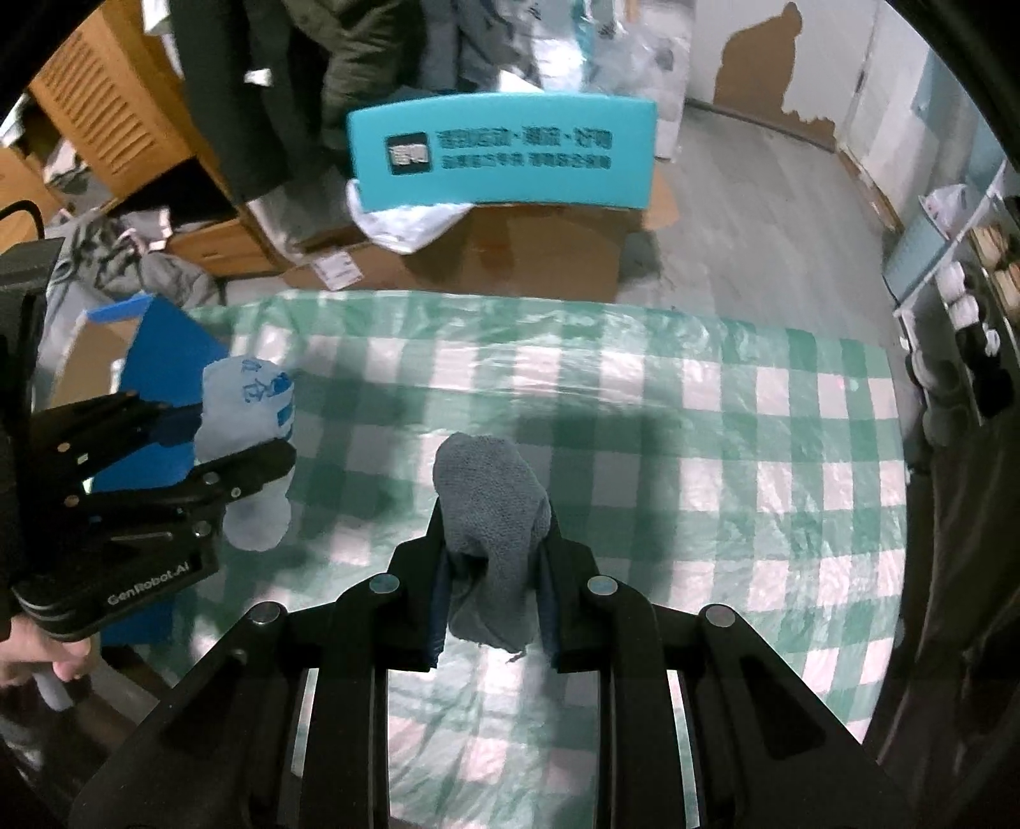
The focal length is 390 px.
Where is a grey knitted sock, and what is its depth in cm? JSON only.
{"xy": [491, 503], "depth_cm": 9.6}
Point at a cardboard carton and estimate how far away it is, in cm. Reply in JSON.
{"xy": [542, 250], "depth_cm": 50.5}
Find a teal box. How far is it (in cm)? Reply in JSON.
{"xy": [504, 157], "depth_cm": 36.2}
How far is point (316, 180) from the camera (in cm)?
64.3
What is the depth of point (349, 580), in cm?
24.6
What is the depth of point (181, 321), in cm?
25.8
